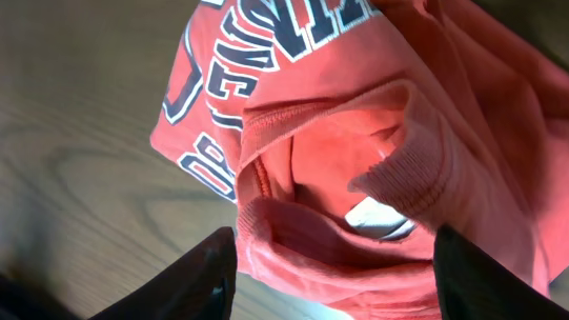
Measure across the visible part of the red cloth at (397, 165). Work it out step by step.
Actual size ≈ 20.4 cm
Edge pixels: (191, 19), (554, 277)
Size in the image = √((554 - 191)² + (277 - 19)²) = 445 px
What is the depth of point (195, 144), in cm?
19.8
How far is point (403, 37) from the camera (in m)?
0.145
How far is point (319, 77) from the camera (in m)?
0.129
